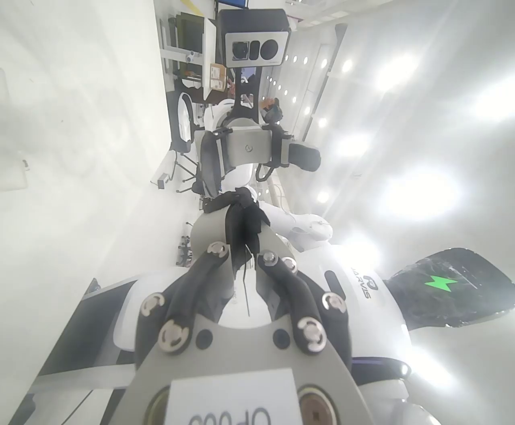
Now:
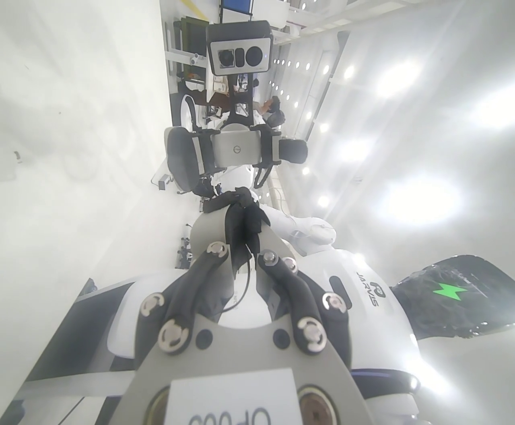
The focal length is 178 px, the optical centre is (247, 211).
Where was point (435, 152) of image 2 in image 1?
[434, 145]
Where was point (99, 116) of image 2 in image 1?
[99, 120]
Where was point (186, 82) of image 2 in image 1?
[183, 80]
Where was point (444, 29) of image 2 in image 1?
[443, 20]
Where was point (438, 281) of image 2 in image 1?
[430, 274]
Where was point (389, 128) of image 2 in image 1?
[388, 122]
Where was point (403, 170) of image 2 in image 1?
[402, 164]
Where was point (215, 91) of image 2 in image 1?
[211, 89]
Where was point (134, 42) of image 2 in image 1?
[130, 46]
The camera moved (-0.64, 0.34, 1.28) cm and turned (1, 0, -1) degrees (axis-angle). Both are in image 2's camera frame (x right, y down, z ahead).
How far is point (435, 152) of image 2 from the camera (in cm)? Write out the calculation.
Match in image 1: (434, 145)
Lens distortion: small
Without the rotation = (434, 145) rotated by (-1, 0, 1) degrees = (434, 152)
Shift in x = 434 − 435 = -1 px, too small to triangulate
Depth by eye ≈ 320.4 cm
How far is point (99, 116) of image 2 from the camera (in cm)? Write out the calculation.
Match in image 1: (99, 120)
Lens distortion: small
Without the rotation = (99, 120) rotated by (-1, 0, 1) degrees = (102, 121)
Shift in y = 121 − 116 = 5 px, too small to triangulate
Depth by eye ≈ 29.2 cm
